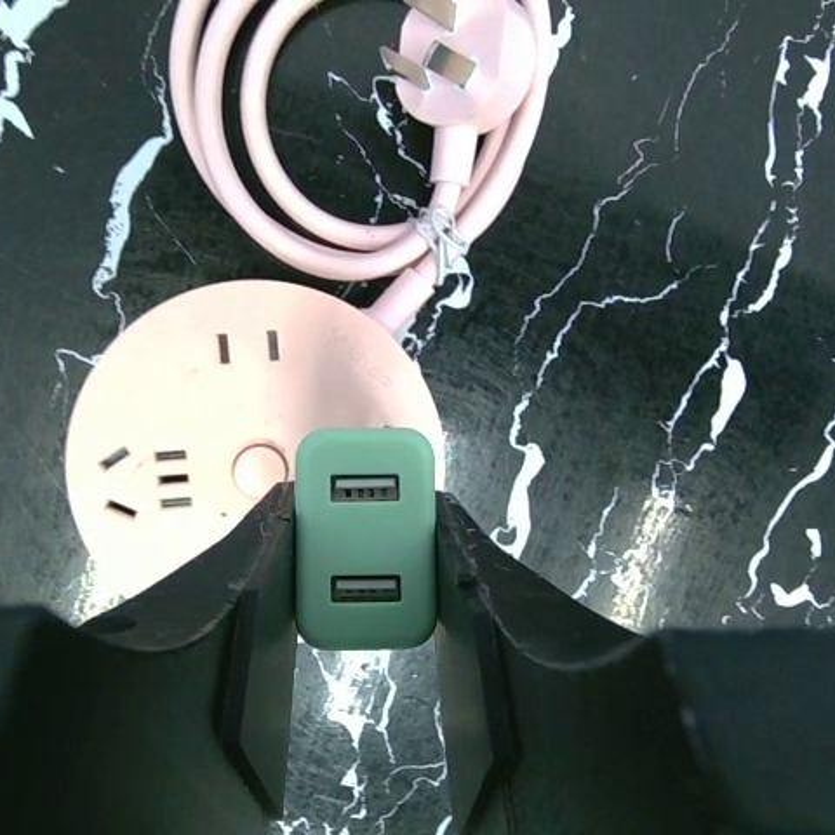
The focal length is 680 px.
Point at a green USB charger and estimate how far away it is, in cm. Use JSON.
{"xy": [366, 512], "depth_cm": 12.7}
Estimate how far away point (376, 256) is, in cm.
19.3
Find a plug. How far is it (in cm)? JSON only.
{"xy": [463, 65], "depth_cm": 17.2}
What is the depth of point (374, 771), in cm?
22.9
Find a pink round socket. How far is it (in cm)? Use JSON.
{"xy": [195, 409], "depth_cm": 17.5}
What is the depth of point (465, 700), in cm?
10.4
